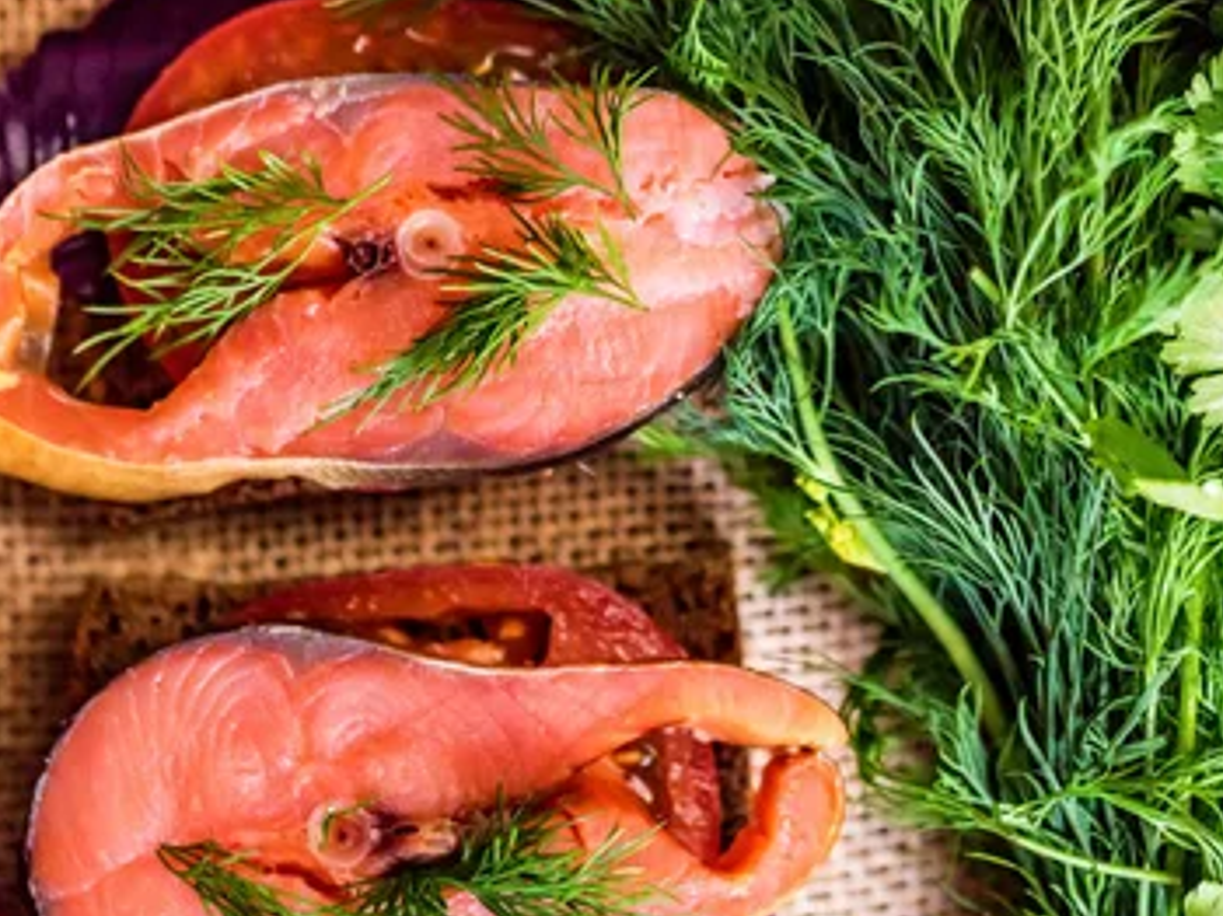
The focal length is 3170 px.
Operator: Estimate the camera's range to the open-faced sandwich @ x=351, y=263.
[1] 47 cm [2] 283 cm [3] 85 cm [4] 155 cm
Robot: [1]
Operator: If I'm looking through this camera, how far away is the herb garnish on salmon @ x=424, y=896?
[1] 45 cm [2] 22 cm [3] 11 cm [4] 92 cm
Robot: [1]
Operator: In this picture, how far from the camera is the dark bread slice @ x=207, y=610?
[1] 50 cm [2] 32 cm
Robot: [1]
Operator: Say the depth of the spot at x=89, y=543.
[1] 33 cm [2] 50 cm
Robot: [2]
